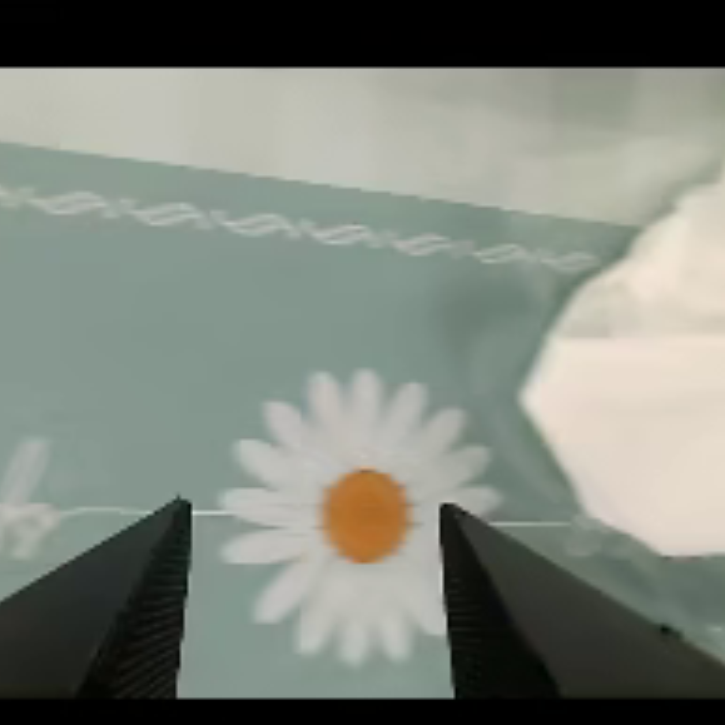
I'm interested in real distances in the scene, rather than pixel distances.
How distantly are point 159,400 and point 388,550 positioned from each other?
0.368 ft

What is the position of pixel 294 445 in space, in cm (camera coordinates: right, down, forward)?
(-2.7, 3.3, 35.8)

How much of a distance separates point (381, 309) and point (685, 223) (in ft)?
0.49

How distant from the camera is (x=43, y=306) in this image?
32.8 cm

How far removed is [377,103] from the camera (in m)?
0.37

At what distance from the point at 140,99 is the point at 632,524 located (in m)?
0.27

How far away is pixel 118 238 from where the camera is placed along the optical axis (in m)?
0.34

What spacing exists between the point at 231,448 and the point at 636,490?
7.23 inches

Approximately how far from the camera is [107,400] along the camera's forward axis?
336 millimetres

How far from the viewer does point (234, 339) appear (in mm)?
351

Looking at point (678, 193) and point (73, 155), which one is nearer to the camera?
point (73, 155)

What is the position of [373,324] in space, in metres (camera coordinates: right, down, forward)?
(0.005, -0.015, 0.368)

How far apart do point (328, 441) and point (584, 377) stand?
11.8cm

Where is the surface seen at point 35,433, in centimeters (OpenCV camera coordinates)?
(-12.0, 2.6, 32.8)

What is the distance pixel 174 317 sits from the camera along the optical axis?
34.3 centimetres

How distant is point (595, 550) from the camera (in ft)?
1.31

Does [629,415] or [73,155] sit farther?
[629,415]

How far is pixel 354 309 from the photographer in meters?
0.37

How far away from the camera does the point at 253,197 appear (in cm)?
35.2

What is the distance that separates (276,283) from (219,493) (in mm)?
85
